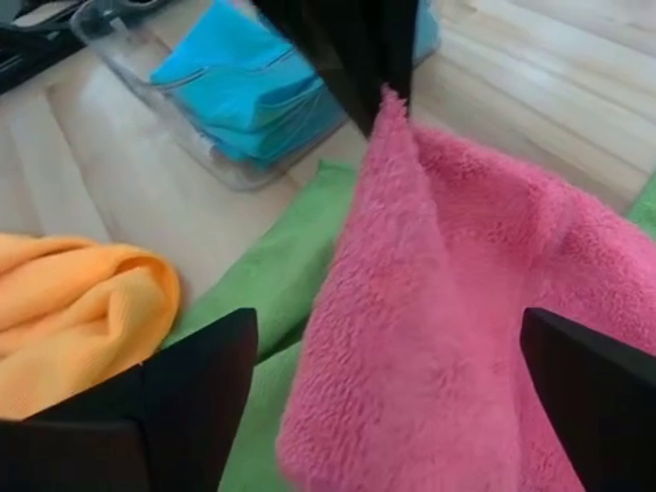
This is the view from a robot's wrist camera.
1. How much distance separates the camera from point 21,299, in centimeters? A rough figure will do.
Approximately 31 centimeters.
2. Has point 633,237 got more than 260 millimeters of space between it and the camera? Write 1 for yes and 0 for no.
0
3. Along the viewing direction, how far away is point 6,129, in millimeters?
Close to 486 millimeters.
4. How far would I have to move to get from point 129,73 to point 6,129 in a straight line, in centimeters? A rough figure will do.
~14 centimeters
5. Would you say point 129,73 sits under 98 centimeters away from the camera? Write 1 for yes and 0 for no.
1
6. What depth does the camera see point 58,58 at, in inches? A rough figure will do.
Somewhere near 21 inches.
